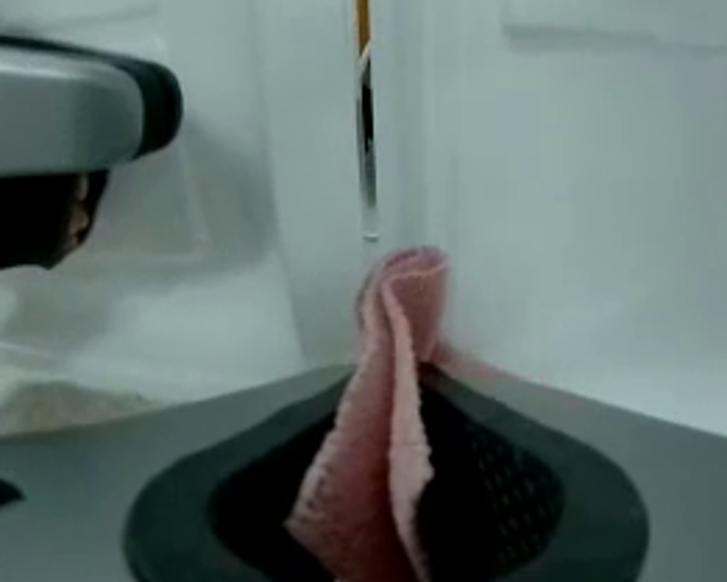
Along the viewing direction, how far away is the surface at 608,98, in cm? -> 12.4 cm
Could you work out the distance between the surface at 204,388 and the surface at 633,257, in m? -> 0.219 m
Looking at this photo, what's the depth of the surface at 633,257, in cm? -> 17.3 cm
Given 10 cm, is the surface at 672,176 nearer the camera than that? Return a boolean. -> false
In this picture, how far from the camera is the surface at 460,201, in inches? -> 5.1 in
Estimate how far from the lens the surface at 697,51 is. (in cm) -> 12.2 cm
